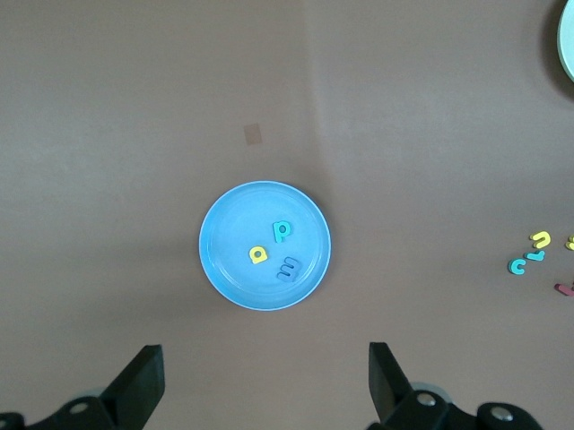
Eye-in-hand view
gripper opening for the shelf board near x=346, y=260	Shelf board not found
